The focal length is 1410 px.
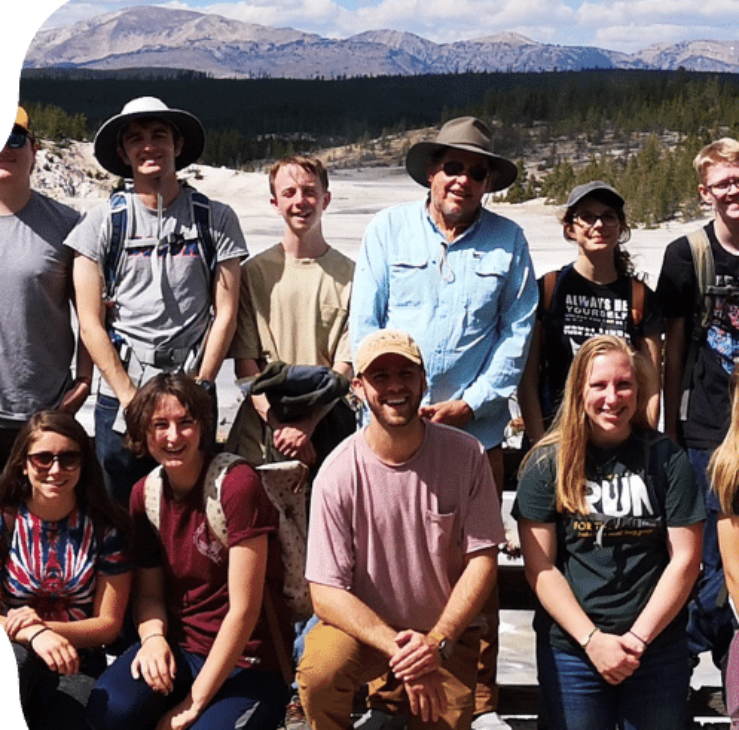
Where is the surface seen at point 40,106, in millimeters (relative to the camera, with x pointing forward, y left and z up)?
(4526, 1037, 817)

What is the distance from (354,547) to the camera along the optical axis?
13.4 ft

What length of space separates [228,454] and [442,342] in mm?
725

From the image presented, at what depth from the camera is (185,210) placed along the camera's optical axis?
4385 millimetres

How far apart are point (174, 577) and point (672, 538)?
4.89ft

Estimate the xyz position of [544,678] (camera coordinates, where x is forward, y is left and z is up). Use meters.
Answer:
(4.27, -0.53, -0.95)

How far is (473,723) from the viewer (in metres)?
4.66

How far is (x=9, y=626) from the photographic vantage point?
4.30 m

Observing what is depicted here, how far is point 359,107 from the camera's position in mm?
4836

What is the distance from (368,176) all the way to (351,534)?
49.0 inches

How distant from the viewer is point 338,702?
4.14 m

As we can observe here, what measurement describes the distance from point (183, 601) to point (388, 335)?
3.51 feet

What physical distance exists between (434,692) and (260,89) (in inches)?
81.9

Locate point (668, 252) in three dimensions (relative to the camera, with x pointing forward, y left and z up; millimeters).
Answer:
(4396, -934, 354)

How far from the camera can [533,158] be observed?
15.3 feet

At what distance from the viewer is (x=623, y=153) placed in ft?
15.5

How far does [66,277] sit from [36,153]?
0.40m

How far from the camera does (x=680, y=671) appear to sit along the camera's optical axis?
4.22 m
